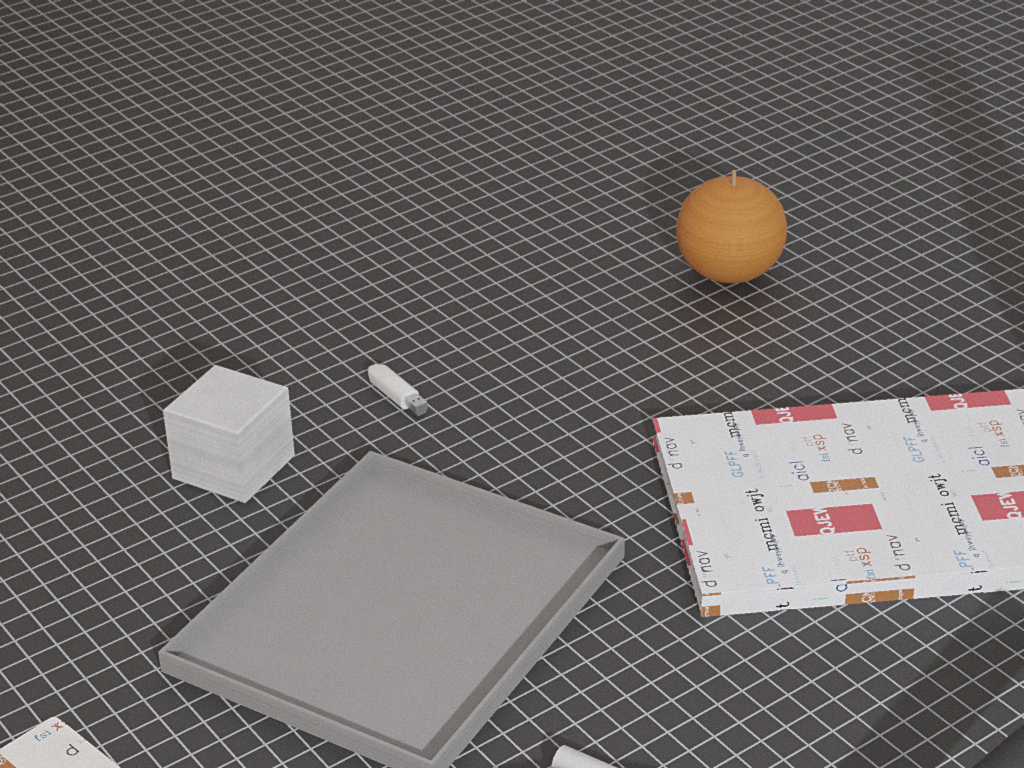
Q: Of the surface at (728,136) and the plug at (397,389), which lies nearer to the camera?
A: The plug at (397,389)
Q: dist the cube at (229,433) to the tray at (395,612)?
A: 14.1 centimeters
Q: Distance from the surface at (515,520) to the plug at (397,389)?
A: 13.4 centimeters
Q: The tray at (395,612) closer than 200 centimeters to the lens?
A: Yes
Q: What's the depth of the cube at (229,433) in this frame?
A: 114.5 centimeters
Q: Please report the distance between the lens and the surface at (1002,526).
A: 111.8 centimeters
